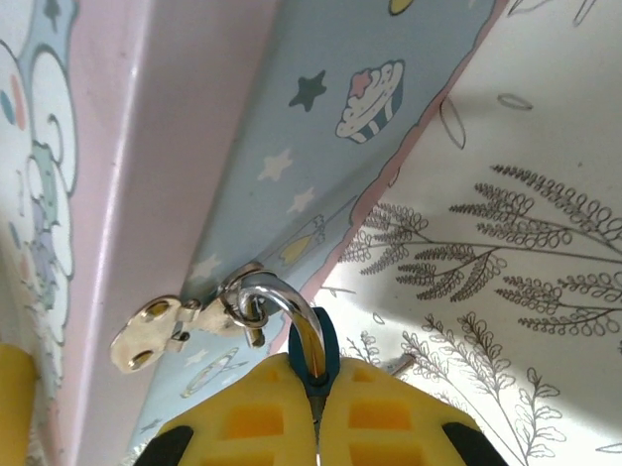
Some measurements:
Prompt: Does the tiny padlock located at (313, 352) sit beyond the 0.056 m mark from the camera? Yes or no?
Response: Yes

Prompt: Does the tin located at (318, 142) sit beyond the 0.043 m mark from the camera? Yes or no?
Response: Yes

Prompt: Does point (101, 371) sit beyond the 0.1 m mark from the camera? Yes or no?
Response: No

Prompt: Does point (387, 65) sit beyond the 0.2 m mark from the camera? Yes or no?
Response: No

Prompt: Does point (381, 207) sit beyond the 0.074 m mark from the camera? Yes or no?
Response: Yes

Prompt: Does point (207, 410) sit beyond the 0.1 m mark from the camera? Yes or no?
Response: No

